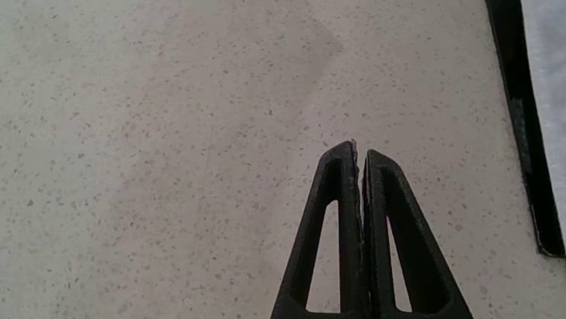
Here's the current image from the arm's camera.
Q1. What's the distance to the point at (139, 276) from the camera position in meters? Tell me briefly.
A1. Roughly 0.293 m from the viewpoint.

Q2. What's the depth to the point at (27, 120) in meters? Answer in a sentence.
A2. It's roughly 0.358 m from the lens.

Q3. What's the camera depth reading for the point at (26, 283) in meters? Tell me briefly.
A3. Depth: 0.294 m.

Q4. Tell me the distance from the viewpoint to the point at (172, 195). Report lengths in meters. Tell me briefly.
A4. Approximately 0.322 m.

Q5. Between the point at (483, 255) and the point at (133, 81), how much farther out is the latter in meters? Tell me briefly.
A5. Around 0.084 m deeper.

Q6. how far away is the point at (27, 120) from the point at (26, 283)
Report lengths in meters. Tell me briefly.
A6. ~0.122 m

